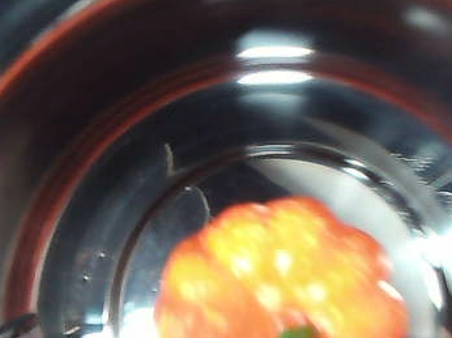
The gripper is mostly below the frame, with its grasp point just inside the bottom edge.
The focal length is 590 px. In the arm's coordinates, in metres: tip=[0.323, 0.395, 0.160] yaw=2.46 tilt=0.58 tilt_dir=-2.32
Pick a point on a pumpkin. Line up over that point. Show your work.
Pumpkin: pixel (278, 322)
Going straight down, the gripper lands at: (244, 331)
Gap right in the picture ≈ 0.010 m
Gap up in the picture ≈ 0.003 m
Picture right, in the arm's axes = (cos(yaw), sin(yaw)) = (cos(2.46), sin(2.46)) = (-0.777, 0.630)
Picture up, in the arm's axes = (-sin(yaw), cos(yaw)) = (-0.630, -0.777)
Move = gap right × picture right + gap up × picture up = 0.010 × (-0.777, 0.630) + 0.003 × (-0.630, -0.777) = (-0.010, 0.004) m
New position = tip + move = (0.323, 0.395) + (-0.010, 0.004) = (0.313, 0.399) m
Distance to move = √((-0.010)² + 0.004²) = 0.011 m
Lined up before the move (within 0.02 m)? 0.011 < 0.02, so yes
